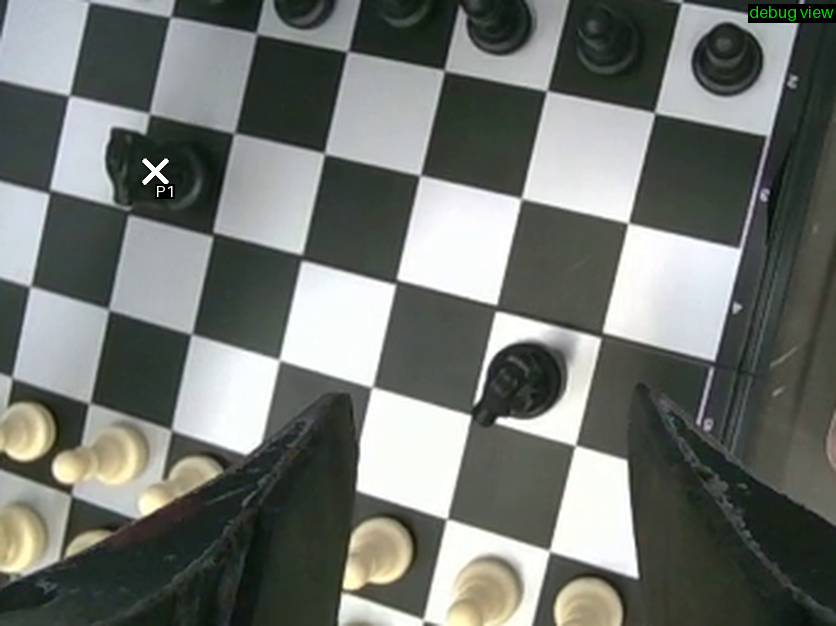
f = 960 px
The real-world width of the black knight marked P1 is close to 2.6 cm.
